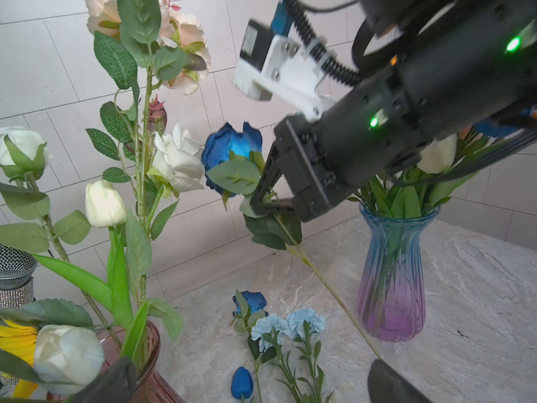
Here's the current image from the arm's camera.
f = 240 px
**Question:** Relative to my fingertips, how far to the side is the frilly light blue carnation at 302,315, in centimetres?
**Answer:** 9.0 centimetres to the right

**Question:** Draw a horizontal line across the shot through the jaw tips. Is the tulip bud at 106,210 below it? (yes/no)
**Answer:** no

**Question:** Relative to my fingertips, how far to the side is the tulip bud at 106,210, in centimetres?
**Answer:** 13.8 centimetres to the left

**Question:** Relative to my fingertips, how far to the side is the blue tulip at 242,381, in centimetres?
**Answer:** 1.7 centimetres to the left

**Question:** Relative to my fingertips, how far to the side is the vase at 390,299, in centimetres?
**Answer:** 21.7 centimetres to the right

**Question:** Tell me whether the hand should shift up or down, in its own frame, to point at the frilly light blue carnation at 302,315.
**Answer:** down

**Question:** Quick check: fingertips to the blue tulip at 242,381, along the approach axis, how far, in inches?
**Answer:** 6.8 inches

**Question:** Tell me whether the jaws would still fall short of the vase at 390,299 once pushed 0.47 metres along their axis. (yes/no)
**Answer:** no

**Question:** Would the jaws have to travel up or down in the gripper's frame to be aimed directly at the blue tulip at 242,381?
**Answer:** down

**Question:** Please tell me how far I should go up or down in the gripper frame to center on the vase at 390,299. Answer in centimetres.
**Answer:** 18.6 centimetres down

